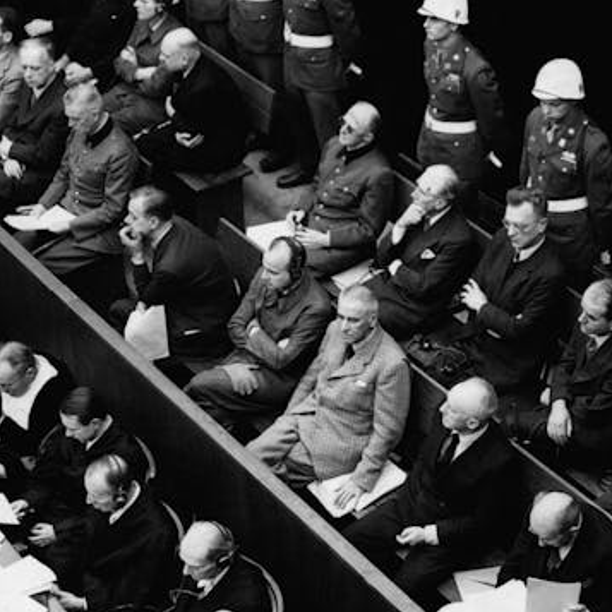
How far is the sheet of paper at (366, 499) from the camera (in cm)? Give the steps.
Edges: (316, 501), (406, 476)
True size ~ 38.0 cm
Apparent size = sqrt((406 - 316)**2 + (501 - 476)**2) = 93 px
Focal length ~ 1490 px
Distance from the camera = focal length * true size / apparent size = 1490 * 38.0 / 93 = 608.8 cm
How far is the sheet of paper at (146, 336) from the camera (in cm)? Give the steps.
Edges: (150, 306), (150, 362)
True size ~ 25.4 cm
Apparent size = 362 - 306 = 56 px
Distance from the camera = focal length * true size / apparent size = 1490 * 25.4 / 56 = 675.8 cm
